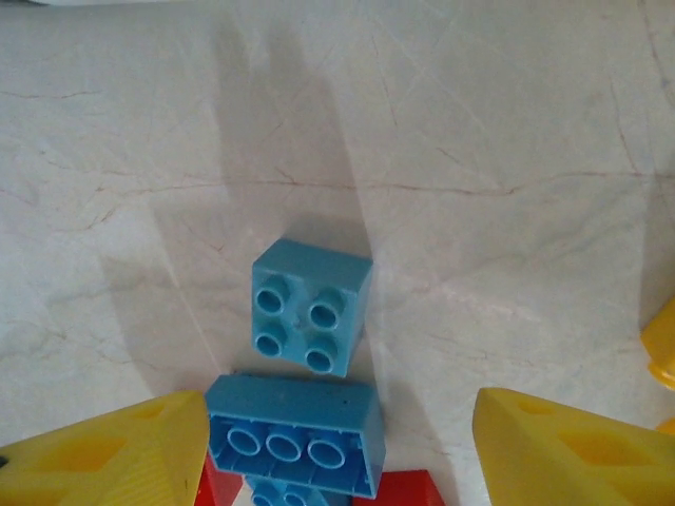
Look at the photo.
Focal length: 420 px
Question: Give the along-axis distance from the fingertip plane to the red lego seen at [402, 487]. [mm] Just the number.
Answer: 36

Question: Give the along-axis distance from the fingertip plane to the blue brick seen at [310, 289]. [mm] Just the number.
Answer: 30

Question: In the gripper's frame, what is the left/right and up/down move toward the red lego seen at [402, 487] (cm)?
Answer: right by 2.5 / down by 8.0

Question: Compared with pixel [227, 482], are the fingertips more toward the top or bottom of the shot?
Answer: top

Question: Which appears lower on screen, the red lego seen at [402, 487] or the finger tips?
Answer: the red lego seen at [402, 487]

